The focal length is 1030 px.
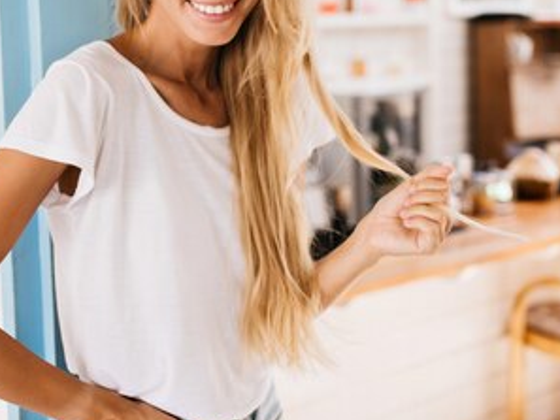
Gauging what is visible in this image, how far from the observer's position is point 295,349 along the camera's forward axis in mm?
1549

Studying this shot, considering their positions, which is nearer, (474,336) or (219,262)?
(219,262)

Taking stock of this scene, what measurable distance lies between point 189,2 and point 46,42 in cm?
34

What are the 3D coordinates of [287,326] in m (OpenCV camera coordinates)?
(0.01, 0.17, 1.52)

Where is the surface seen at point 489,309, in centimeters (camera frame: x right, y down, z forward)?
(76, 36, 384)

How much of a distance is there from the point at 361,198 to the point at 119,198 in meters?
3.93

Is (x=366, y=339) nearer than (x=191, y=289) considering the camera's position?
No

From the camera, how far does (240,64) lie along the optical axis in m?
1.52

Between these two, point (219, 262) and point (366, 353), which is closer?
point (219, 262)

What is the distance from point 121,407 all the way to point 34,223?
434 millimetres

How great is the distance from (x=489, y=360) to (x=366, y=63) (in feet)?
11.5

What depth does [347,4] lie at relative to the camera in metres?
6.79

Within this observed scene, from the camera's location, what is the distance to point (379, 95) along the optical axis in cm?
703

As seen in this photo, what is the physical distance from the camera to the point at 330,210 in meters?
3.62

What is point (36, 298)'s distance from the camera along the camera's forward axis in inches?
66.7

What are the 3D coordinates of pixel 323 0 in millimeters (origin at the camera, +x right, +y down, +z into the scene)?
(279, -1346, 6583)

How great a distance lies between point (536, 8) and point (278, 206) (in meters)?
7.32

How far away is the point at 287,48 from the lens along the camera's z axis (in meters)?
1.45

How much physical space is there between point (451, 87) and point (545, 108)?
0.68 metres

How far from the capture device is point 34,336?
1693 mm

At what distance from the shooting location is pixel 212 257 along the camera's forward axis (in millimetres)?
1435
